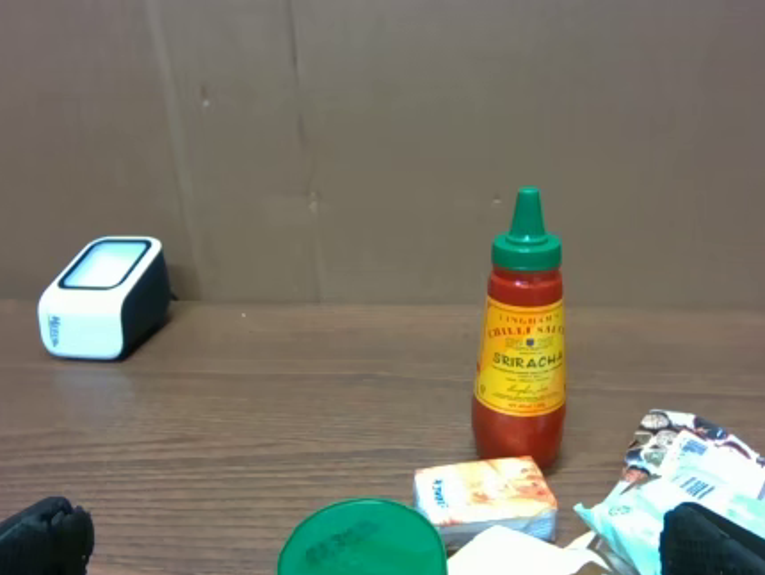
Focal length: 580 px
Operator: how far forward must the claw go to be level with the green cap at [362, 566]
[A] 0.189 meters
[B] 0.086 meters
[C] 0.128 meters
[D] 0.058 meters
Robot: B
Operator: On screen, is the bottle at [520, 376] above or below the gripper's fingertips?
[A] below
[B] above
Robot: B
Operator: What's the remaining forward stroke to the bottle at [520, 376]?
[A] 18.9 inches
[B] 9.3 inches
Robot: B
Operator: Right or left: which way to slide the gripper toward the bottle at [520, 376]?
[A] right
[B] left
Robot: A
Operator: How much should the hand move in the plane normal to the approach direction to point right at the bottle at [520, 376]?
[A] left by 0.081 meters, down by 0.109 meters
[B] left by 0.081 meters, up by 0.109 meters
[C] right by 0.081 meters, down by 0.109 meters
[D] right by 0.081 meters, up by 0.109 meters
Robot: C
